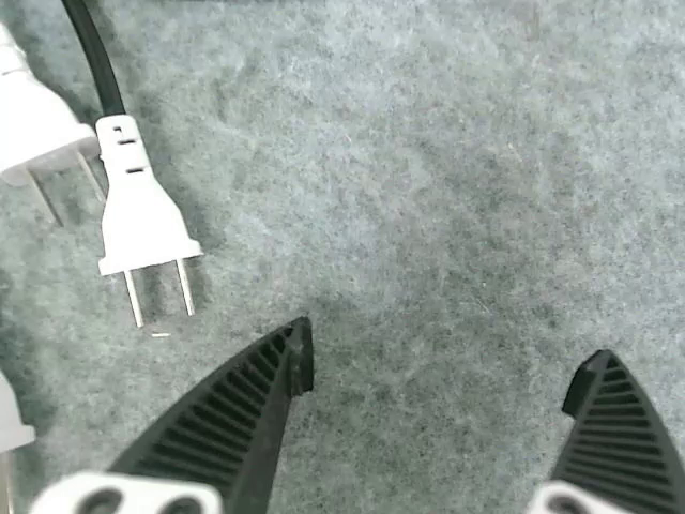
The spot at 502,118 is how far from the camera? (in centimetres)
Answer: about 16.5 centimetres
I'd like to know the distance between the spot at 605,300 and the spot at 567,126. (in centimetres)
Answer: about 6.1 centimetres
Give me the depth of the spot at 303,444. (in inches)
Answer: about 5.4 inches
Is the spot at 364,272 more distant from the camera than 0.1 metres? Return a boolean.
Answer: true
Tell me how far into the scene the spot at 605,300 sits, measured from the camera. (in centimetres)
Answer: about 16.3 centimetres
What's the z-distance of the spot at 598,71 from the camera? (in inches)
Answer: about 7.0 inches
